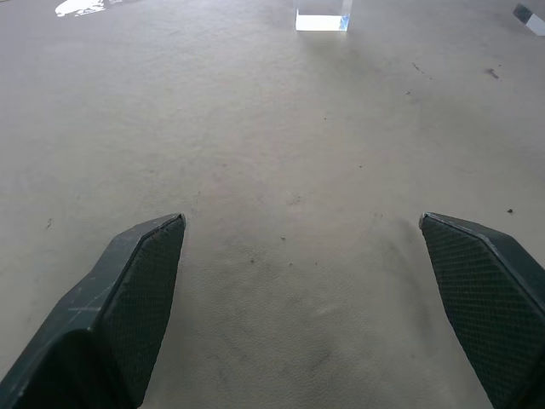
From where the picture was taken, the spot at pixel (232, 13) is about 199 mm away.
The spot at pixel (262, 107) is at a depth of 148 mm.
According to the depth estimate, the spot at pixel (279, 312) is 96 mm from the camera.
